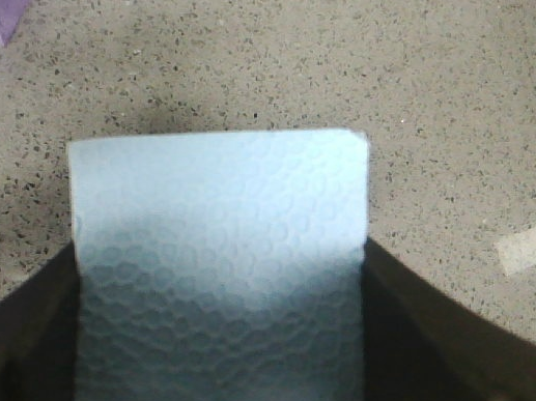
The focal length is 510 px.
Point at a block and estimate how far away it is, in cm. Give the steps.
Location: (219, 205)
Edge pixels: (80, 275), (361, 275)
Apparent size = 361 - 80 = 281 px
Real size ≈ 5.5 cm
Depth = focal length * real size / apparent size = 510 * 5.5 / 281 = 10.0 cm
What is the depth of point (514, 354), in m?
0.068
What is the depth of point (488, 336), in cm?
7.3
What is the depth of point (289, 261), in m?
0.099
